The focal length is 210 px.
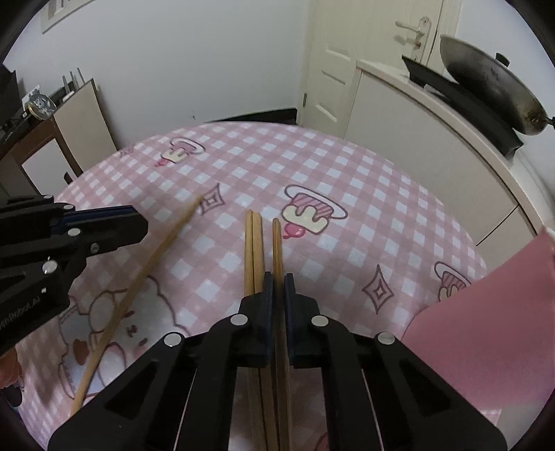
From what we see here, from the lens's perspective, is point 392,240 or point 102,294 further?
point 392,240

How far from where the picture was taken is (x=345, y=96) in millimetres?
993

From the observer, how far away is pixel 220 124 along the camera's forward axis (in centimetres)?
23.3

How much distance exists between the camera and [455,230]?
0.16 m

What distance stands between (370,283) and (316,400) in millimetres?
83

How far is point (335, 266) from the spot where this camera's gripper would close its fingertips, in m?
0.04

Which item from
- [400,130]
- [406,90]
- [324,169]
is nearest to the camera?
[324,169]

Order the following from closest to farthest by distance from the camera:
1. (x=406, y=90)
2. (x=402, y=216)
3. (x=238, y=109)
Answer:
(x=402, y=216)
(x=406, y=90)
(x=238, y=109)

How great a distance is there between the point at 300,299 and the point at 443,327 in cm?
7.9

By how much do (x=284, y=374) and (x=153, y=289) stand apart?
0.317ft

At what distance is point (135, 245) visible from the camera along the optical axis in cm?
13.6

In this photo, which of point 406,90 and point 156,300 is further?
point 406,90

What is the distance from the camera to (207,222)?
15.2 centimetres

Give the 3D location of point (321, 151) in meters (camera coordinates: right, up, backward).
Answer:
(0.046, 0.078, -0.210)

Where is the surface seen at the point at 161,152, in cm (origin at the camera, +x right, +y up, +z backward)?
(-12.6, 8.1, -20.0)

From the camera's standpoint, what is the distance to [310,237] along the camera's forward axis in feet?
0.49

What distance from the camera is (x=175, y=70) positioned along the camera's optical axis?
3.054ft

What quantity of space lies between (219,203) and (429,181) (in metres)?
0.33

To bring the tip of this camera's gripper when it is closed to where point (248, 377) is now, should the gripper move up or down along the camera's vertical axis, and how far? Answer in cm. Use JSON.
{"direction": "down", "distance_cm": 4.5}

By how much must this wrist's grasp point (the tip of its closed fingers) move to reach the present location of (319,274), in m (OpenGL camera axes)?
(0.026, 0.006, -0.005)

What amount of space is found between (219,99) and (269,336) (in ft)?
4.92

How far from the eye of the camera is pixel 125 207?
10.5cm

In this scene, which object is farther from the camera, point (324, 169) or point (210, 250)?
point (324, 169)

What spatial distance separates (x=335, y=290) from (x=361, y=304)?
0.02m

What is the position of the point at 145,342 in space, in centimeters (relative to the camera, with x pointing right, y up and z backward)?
(-8.1, -7.2, -10.0)

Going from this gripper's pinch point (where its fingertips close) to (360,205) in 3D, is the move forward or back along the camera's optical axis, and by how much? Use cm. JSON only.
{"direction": "forward", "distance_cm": 4.0}

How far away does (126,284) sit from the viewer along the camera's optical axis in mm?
119
